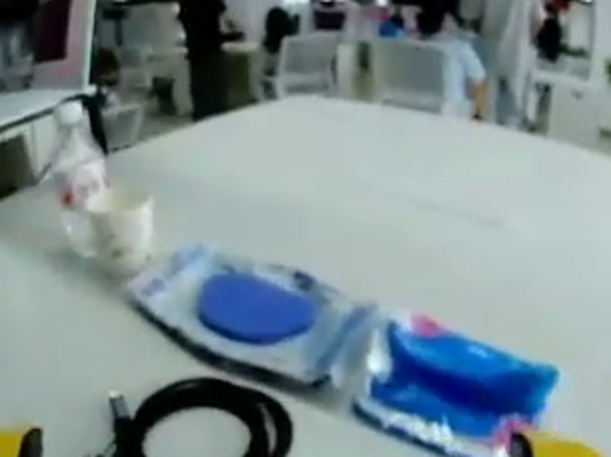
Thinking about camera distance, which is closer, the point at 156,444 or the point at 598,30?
the point at 156,444

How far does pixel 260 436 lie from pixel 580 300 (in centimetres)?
34.2

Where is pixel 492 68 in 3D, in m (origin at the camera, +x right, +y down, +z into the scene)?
(1.199, -1.021, 2.375)

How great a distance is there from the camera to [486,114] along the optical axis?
8.397 feet

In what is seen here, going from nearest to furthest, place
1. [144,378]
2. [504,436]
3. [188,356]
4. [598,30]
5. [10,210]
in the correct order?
[504,436] → [144,378] → [188,356] → [10,210] → [598,30]

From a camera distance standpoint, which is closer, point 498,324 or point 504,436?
point 504,436

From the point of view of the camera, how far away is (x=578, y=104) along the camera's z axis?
8.176ft

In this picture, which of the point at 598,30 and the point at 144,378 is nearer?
the point at 144,378

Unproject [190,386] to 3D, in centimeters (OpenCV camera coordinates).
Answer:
(-7.8, 10.9, 27.0)

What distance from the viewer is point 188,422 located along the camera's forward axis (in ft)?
0.830

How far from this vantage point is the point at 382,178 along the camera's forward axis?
0.645m

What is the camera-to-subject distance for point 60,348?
307mm

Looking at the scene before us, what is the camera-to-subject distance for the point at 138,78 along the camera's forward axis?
4.248 meters

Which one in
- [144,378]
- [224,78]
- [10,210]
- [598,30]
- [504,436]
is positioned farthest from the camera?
[598,30]

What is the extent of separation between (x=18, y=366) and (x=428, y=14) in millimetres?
3583

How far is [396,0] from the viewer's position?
316.0cm

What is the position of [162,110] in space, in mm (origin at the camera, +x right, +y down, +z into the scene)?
(-1472, -1253, 4132)

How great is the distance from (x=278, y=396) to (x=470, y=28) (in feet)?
9.105

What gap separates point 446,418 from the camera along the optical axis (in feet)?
0.806

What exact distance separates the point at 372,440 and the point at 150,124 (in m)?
3.945

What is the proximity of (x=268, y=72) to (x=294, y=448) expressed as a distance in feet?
10.128

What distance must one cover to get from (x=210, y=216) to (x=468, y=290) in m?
0.323

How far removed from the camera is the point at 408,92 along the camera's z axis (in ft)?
7.340
